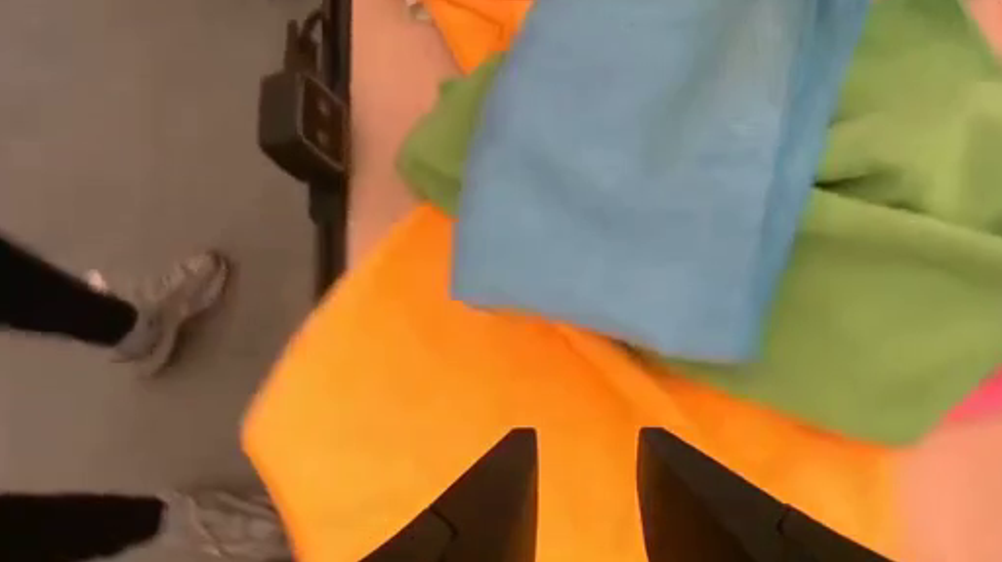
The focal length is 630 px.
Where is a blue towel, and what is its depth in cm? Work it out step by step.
Location: (647, 147)
Opposite edges: (489, 99), (812, 184)
Size in pixels = √((812 - 489)² + (184 - 99)²) = 334 px
True size ≈ 14.9 cm
Distance = focal length · true size / size in pixels = 630 · 14.9 / 334 = 28.1 cm
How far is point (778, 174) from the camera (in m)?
0.27
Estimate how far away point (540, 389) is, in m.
0.32
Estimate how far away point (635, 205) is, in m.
0.28
